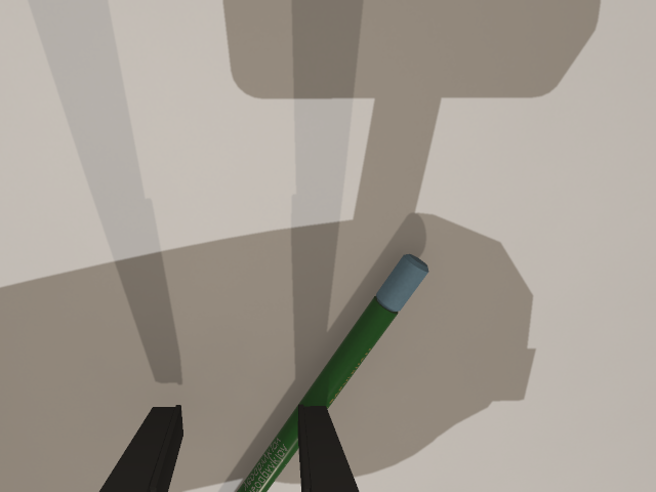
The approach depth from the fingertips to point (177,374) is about 0.3 inches.
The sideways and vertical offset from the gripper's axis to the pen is 1.1 inches to the right and 0.7 inches up.
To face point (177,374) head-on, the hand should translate 0.7 inches to the left and 0.4 inches up.
